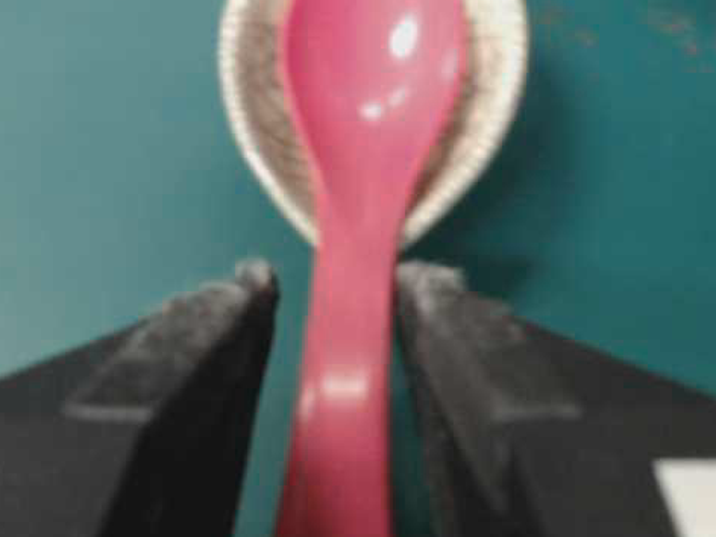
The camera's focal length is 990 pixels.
**How far away does point (x=487, y=190) sit from the point where this was shot?**
0.222 metres.

**For my depth test, please say which of point (x=565, y=352) and point (x=440, y=197) is the farther object.**
Point (x=440, y=197).

**depth of point (x=235, y=298)**
0.139 metres.

**What's the distance from my viewpoint to point (x=34, y=205)?**
0.216 metres.

**From the camera, how far is point (x=689, y=17)?**
0.250 metres.

**Find the depth of point (x=200, y=99).**
0.233 metres.

**How far do you reckon point (x=235, y=298) is from point (x=487, y=190)?**
0.097 metres.

